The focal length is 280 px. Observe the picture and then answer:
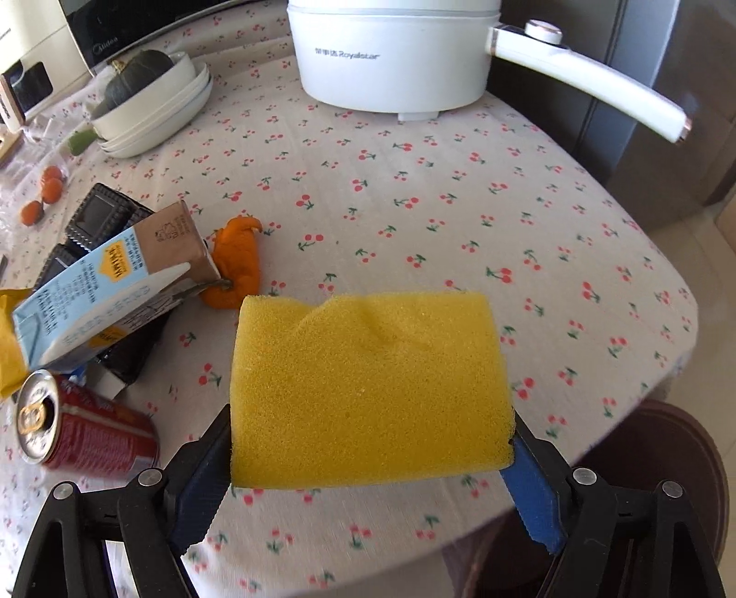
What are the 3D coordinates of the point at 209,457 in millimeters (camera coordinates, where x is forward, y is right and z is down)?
(77, -44, 42)

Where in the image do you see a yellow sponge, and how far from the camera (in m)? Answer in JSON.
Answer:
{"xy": [368, 387], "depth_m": 0.093}

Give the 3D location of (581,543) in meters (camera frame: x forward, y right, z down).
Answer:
(0.044, 0.046, 0.050)

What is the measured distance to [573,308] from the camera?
172mm

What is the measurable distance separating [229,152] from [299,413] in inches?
11.00

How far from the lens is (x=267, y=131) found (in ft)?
0.917

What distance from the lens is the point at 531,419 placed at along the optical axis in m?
0.145

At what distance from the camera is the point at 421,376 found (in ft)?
0.311

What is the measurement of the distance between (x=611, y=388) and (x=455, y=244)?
0.133m

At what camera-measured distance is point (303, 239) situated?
0.689 ft

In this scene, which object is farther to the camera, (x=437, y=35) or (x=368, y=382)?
(x=437, y=35)

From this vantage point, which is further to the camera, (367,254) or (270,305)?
(367,254)

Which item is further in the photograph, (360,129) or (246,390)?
(360,129)

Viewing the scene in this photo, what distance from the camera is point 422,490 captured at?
0.141m

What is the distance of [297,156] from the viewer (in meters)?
0.254

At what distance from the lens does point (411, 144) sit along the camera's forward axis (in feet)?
0.826

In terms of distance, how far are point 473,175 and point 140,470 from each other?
0.305 m

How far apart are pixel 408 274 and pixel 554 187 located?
15.4 cm
